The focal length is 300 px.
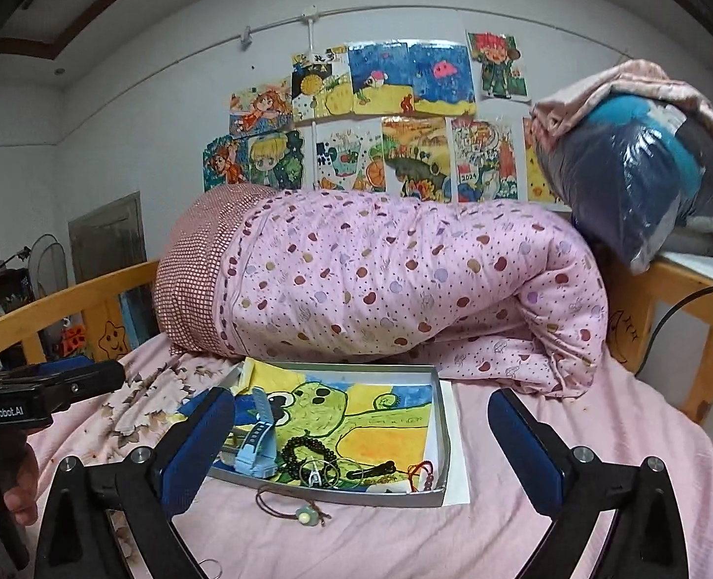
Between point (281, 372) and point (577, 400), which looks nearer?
point (577, 400)

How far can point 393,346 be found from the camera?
0.47m

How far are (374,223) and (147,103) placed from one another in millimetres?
1640

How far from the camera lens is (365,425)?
39.5 cm

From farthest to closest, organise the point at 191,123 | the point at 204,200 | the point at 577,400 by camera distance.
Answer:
the point at 191,123 > the point at 204,200 > the point at 577,400

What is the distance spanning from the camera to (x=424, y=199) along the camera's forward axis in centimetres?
114.2

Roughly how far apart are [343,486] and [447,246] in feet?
1.14

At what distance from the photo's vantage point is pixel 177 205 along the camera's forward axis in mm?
1274

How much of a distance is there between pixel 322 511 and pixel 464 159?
1.20m

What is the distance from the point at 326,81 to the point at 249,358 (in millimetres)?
1130

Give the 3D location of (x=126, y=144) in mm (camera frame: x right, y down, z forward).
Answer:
(-1327, -855, 1226)

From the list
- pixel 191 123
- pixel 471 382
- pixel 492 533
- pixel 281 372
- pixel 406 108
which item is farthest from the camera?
pixel 191 123

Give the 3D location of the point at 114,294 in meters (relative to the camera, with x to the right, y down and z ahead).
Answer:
(-0.588, 0.003, 0.561)

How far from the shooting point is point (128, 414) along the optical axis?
379 mm

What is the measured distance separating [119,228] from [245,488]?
174.3 centimetres

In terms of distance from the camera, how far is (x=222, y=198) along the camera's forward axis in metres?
0.72

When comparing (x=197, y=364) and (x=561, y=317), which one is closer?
(x=561, y=317)

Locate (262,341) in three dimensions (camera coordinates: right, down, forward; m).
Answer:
(-0.172, 0.095, 0.530)

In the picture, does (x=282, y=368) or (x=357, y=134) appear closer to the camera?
(x=282, y=368)

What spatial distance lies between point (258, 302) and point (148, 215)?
130.9cm

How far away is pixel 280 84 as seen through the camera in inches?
42.18

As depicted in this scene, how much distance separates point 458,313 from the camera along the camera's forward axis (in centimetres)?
43.1

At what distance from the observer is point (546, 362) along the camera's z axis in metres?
0.40
